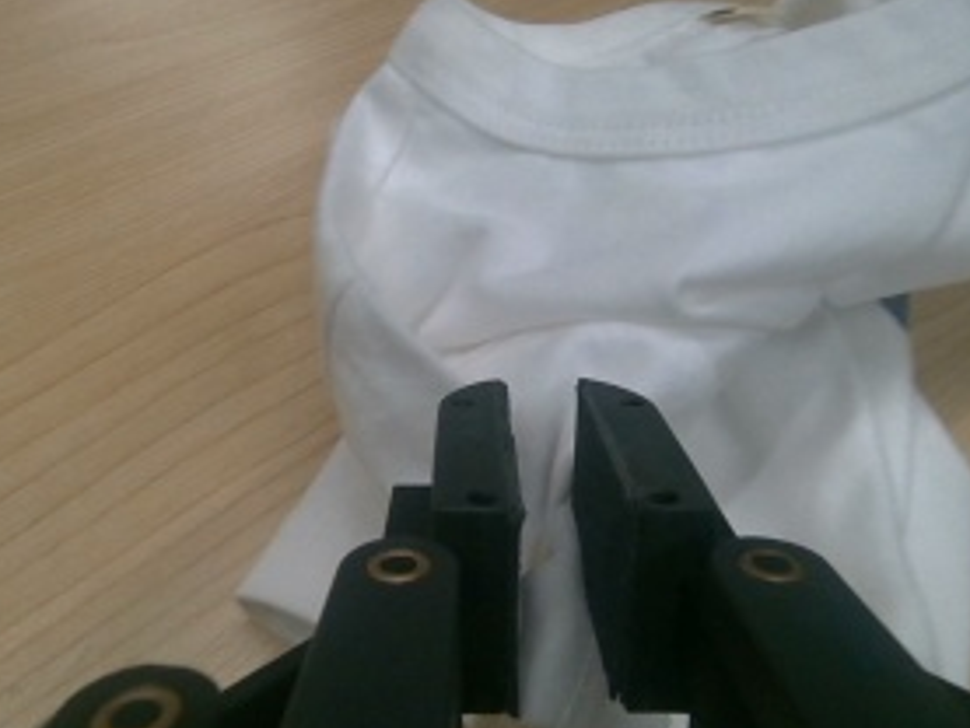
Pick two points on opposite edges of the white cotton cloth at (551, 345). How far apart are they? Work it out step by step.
Real size ≈ 14.7 cm
Edges: (322, 299), (940, 424)
Size in the image = √((940 - 322)² + (424 - 299)²) = 631 px
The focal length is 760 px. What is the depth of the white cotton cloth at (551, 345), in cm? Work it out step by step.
Depth = focal length × real size / size in the image = 760 × 14.7 / 631 = 17.7 cm
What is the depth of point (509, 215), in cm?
17.5
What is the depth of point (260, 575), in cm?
14.7
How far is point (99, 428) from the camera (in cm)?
16.4
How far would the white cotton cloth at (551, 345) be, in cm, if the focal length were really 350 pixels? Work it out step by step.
Depth = focal length × real size / size in the image = 350 × 14.7 / 631 = 8.2 cm
